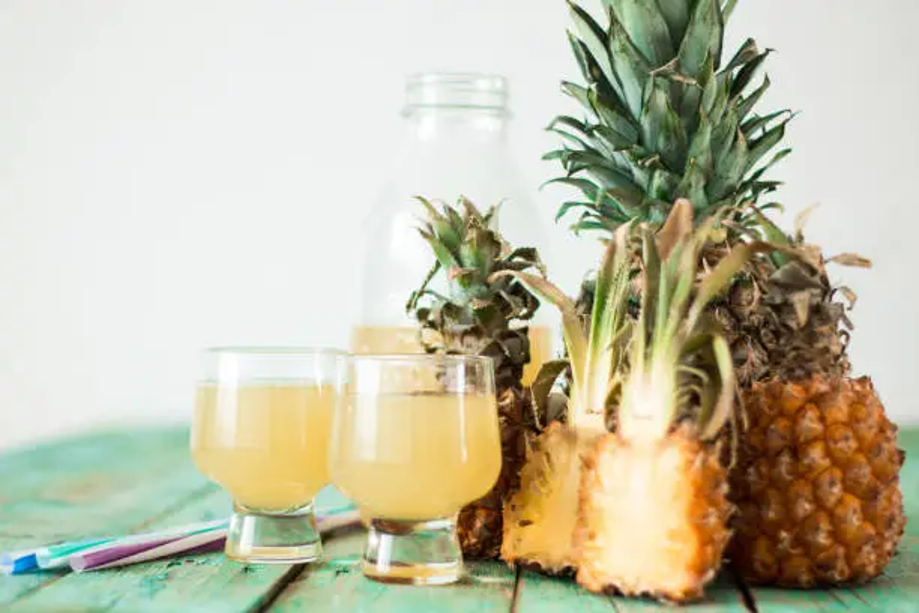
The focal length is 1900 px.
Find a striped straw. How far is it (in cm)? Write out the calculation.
Position in the image: (185, 543)
Opposite edges: (71, 564), (359, 516)
Apparent size = sqrt((359 - 71)**2 + (564 - 516)**2) = 292 px
Actual size ~ 12.3 cm
Distance = focal length * actual size / apparent size = 1900 * 12.3 / 292 = 80.0 cm
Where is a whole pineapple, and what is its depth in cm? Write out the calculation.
Position in the image: (482, 334)
Opposite edges: (464, 199), (497, 553)
Apparent size = sqrt((497 - 464)**2 + (553 - 199)**2) = 356 px
Actual size ~ 15.0 cm
Distance = focal length * actual size / apparent size = 1900 * 15.0 / 356 = 80.1 cm
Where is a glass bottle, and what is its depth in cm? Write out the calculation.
Position in the image: (442, 173)
Opposite edges: (397, 350), (478, 77)
Apparent size = sqrt((478 - 397)**2 + (350 - 77)**2) = 285 px
Actual size ~ 14.8 cm
Distance = focal length * actual size / apparent size = 1900 * 14.8 / 285 = 98.7 cm
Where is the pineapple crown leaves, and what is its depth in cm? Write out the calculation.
Position in the image: (682, 329)
Opposite edges: (661, 434), (691, 206)
Apparent size = sqrt((691 - 661)**2 + (434 - 206)**2) = 230 px
Actual size ~ 8.8 cm
Distance = focal length * actual size / apparent size = 1900 * 8.8 / 230 = 72.7 cm
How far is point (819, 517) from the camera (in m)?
0.742
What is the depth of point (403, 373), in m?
0.744
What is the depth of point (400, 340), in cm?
92.9
